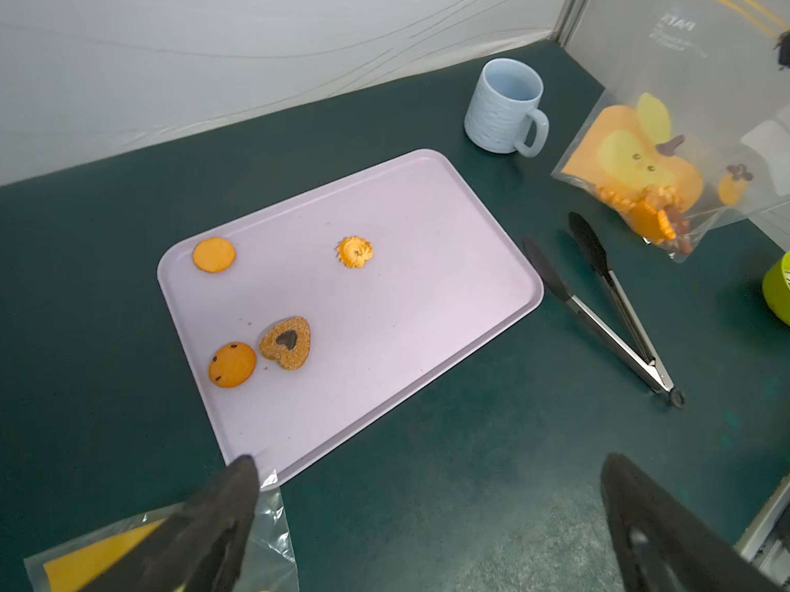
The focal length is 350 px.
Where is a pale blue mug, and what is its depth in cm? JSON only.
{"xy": [509, 109], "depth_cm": 48.5}
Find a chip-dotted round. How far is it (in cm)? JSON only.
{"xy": [231, 364], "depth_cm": 34.5}
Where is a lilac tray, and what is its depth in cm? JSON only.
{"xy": [423, 283], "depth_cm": 42.2}
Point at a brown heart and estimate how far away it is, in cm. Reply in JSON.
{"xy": [287, 342], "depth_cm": 36.0}
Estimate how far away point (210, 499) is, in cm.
7.8
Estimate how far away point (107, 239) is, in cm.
38.9
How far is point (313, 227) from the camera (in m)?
0.434
